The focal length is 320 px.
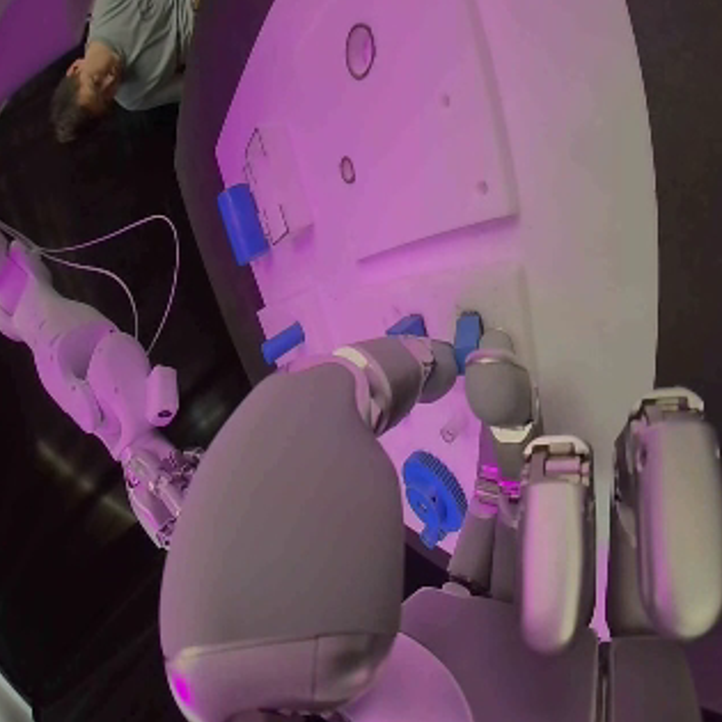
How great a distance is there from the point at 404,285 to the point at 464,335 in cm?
4.8

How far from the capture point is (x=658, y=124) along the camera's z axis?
0.06 metres

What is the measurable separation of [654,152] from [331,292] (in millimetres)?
213

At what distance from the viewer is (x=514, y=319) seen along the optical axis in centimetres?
11.8

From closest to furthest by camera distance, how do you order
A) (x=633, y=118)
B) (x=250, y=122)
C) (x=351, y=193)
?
(x=633, y=118)
(x=351, y=193)
(x=250, y=122)

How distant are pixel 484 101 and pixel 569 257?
57mm

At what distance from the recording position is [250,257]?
0.980 feet

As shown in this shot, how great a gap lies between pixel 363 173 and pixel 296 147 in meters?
0.08

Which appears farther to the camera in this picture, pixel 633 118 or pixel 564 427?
pixel 564 427

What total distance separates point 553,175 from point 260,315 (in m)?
0.35

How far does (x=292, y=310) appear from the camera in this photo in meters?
0.31

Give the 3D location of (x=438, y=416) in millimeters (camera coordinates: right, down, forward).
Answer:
(50, 28, 194)

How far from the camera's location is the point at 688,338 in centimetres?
6.7

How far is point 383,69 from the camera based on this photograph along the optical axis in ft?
0.42

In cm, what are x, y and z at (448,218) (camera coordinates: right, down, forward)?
(3.6, -5.1, 12.9)

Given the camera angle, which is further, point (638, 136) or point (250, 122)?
point (250, 122)

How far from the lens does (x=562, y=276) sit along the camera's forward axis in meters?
0.10

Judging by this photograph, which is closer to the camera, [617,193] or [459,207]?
[617,193]

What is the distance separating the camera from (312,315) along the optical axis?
280mm

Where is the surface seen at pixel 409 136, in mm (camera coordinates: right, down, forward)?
(18, -83, 130)

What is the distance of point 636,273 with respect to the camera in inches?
3.07

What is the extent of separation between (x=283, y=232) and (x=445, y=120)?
145 mm

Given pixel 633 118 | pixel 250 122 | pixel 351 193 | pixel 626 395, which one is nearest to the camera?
pixel 633 118
